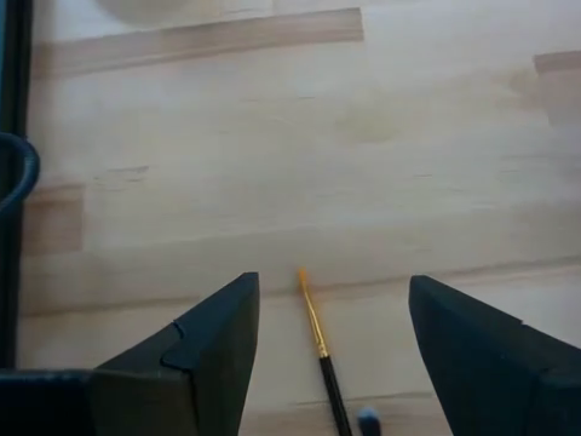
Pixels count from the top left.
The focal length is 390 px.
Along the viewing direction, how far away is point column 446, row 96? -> About 0.222 meters.
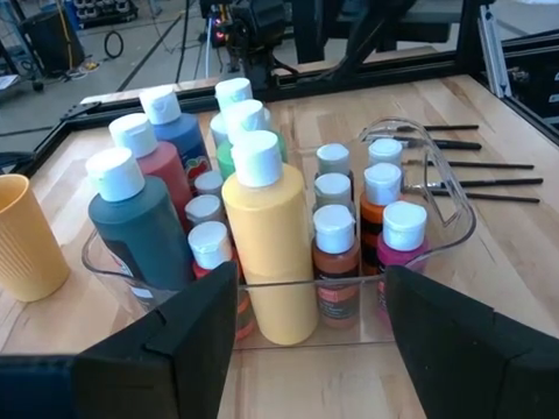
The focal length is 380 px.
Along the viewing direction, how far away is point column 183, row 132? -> About 0.303 meters.
